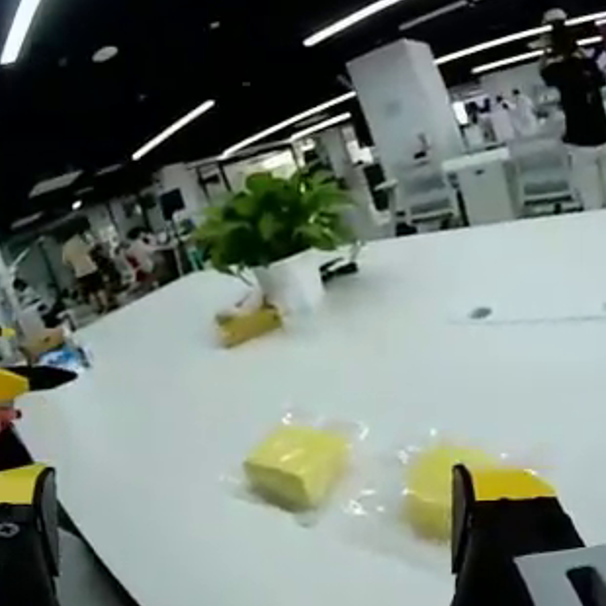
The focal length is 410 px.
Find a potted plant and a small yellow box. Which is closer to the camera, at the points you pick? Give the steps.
Potted plant: pixel (264, 229), depth ~ 81.2 cm
Small yellow box: pixel (296, 468), depth ~ 36.1 cm
Depths: 36.1 < 81.2
Closer: small yellow box
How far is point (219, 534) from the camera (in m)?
0.353
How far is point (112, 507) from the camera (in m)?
0.444
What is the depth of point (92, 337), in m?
1.510
